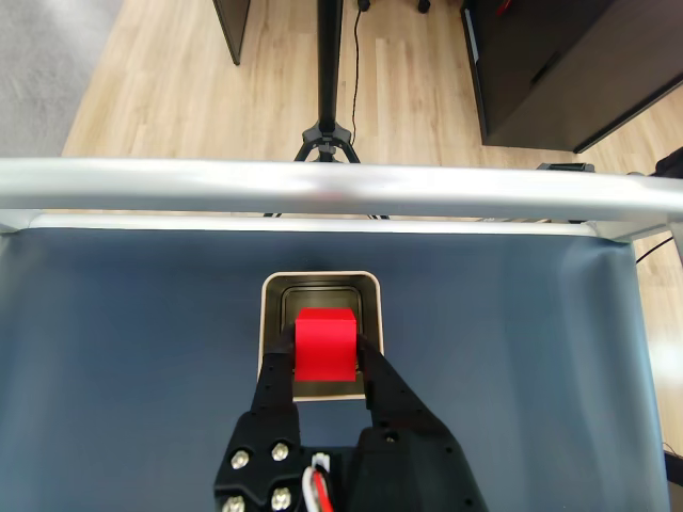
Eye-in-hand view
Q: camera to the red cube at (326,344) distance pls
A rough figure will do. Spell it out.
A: fourteen centimetres
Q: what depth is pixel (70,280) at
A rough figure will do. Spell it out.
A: twenty-six centimetres
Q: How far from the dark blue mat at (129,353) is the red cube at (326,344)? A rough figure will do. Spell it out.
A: twenty-three centimetres
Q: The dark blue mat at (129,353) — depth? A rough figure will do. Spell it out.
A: twenty-five centimetres
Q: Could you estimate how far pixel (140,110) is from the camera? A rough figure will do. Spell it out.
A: one hundred centimetres
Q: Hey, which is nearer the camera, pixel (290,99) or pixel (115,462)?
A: pixel (115,462)
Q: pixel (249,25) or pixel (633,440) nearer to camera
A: pixel (633,440)
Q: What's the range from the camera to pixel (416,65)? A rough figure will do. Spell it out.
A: one hundred ten centimetres
